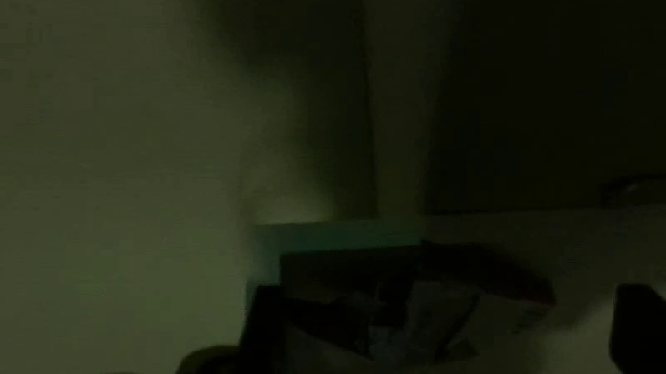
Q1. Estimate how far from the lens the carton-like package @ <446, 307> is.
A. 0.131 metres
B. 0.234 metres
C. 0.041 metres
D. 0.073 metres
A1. B.

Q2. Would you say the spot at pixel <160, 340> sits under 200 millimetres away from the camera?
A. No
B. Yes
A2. A.

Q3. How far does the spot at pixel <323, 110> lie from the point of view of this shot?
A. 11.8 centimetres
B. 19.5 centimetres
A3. B.

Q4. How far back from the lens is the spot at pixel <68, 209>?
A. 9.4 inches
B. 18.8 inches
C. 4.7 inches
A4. A.

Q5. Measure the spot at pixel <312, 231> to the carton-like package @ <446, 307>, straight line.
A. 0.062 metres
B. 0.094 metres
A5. A.

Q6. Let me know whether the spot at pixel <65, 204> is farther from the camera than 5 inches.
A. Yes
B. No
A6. A.

